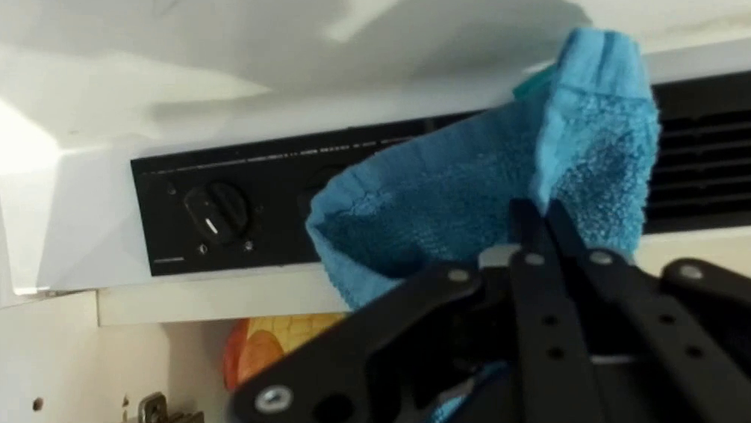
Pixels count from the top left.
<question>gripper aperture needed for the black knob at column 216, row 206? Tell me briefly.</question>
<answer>Edge to edge, the black knob at column 216, row 206 spans 21mm.</answer>
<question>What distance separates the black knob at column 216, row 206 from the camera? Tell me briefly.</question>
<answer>The depth of the black knob at column 216, row 206 is 214mm.</answer>
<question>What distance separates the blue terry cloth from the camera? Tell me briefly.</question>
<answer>The blue terry cloth sits 187mm from the camera.</answer>
